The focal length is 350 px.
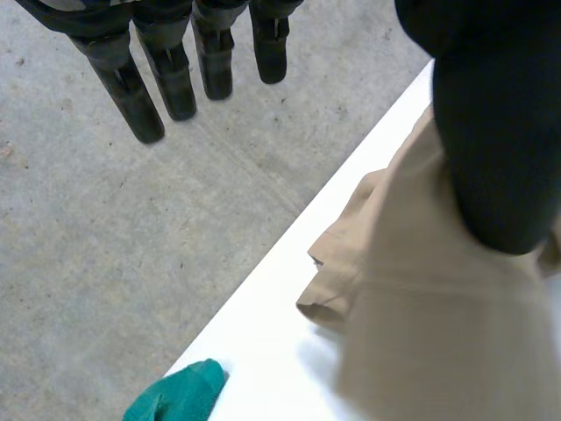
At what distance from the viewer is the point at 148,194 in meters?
0.566

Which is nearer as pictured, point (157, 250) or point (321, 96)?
point (157, 250)

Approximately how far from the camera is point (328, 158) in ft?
2.191

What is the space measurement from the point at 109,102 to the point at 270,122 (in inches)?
10.66

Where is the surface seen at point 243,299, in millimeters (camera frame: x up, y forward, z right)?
(-132, 528, -58)

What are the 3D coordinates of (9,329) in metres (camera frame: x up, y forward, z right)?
(-0.171, 0.503, -0.401)

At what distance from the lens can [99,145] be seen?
545 mm

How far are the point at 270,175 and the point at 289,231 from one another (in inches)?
4.23

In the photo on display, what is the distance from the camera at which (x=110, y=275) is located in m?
0.545

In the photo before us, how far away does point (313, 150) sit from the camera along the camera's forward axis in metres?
0.659

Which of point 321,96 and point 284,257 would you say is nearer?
point 284,257

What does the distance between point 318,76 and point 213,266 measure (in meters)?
0.410

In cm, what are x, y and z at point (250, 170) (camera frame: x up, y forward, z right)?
(7.7, 62.0, -5.6)

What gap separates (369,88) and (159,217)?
0.481 m

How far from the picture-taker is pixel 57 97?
52.8 centimetres

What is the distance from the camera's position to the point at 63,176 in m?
0.529

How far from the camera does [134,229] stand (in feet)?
1.832

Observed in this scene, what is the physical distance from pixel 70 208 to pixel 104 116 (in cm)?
15.6

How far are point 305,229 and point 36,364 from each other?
17.93 inches

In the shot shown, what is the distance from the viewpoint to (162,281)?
1.869 ft

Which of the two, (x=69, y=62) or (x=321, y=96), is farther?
(x=321, y=96)
